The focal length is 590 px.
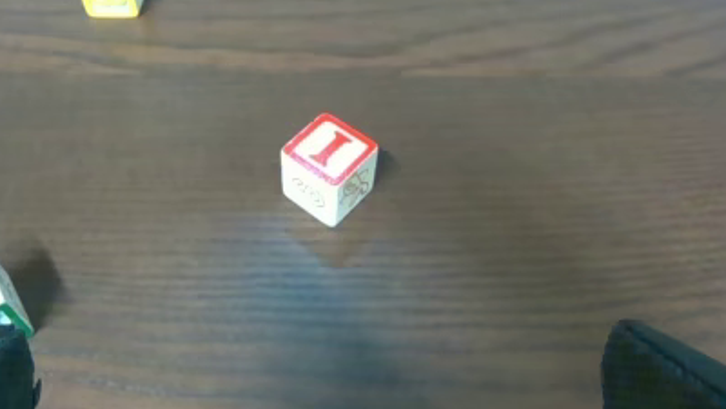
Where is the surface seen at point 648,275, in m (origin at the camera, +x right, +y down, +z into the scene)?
(0.116, 0.028, 0.256)

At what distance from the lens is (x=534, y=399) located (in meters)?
0.22

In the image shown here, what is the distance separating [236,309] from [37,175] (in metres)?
0.12

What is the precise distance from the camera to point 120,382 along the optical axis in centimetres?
21.2

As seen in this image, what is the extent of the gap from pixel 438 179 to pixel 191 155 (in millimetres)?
116

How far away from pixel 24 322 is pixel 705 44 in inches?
14.61

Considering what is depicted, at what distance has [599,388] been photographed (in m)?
0.23

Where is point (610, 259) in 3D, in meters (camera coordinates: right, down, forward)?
(0.103, 0.022, 0.259)

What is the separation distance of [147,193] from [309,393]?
11.4 centimetres

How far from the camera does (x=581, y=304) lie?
24.5cm

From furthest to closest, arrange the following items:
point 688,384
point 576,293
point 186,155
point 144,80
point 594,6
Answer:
point 594,6, point 144,80, point 186,155, point 576,293, point 688,384

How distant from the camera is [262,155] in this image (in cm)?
27.6

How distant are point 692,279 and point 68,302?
253mm

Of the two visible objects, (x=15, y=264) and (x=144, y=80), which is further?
(x=144, y=80)

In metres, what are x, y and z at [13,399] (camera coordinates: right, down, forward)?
(-0.054, 0.030, 0.089)

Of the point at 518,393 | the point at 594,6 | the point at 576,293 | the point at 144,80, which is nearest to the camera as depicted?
the point at 518,393

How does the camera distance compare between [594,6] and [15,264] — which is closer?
[15,264]

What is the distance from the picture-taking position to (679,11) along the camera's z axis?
0.36 metres

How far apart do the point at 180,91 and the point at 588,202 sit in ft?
0.67

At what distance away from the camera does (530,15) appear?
1.151 ft

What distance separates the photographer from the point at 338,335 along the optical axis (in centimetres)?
23.0

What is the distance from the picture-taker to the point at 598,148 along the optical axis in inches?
11.57
